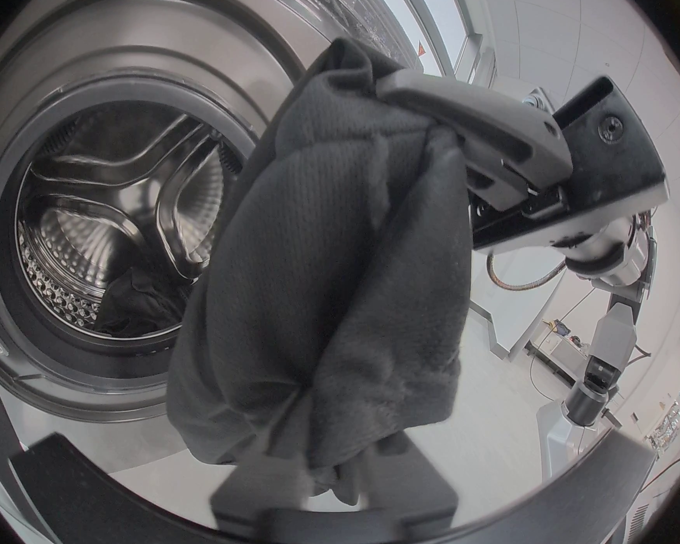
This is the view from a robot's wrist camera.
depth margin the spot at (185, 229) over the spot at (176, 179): 7.1 centimetres
